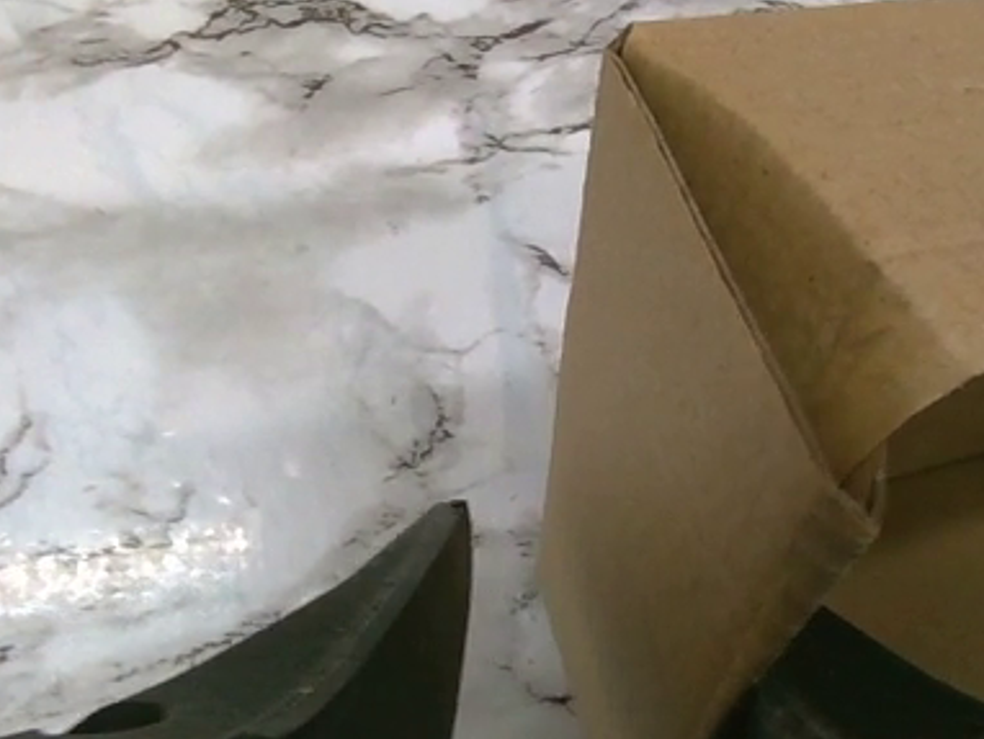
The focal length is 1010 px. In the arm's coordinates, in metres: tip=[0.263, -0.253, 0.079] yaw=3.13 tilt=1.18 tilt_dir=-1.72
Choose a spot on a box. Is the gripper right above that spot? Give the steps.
Box: at (874, 220)
Going straight down, the gripper lands at: (576, 533)
Gap right in the image ≈ 0.007 m
Gap up in the image ≈ 0.016 m
Image right, in the arm's axes = (cos(yaw), sin(yaw)) = (cos(3.13), sin(3.13)) = (-1.000, 0.012)
Image up, in the arm's axes = (-sin(yaw), cos(yaw)) = (-0.012, -1.000)
Move = gap right × image right + gap up × image up = 0.007 × (-1.000, 0.012) + 0.016 × (-0.012, -1.000) = (-0.007, -0.016) m
New position = tip + move = (0.263, -0.253) + (-0.007, -0.016) = (0.256, -0.269) m
Length of the move = √((-0.007)² + (-0.016)²) = 0.017 m
Lined up (within 0.02 m)? 0.017 < 0.02, so yes
